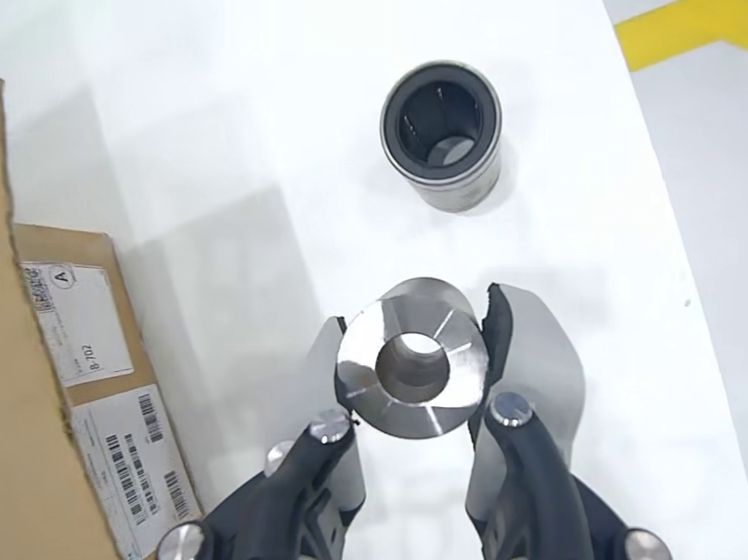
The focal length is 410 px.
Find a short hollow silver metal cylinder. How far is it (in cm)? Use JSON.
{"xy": [411, 357], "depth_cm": 10.5}
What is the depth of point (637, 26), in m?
0.733
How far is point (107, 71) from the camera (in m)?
0.273
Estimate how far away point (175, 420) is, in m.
0.291
